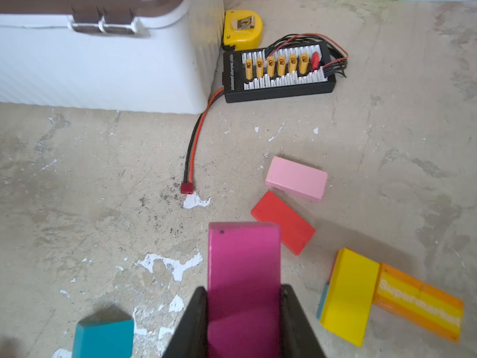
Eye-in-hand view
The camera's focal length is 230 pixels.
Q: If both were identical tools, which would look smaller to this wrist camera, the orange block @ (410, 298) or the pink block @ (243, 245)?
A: The orange block
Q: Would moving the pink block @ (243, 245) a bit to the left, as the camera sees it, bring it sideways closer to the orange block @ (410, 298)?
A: No
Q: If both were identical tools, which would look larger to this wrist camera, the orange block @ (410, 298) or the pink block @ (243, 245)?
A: The pink block
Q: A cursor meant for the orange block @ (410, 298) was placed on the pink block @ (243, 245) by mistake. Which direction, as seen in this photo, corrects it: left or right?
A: Right
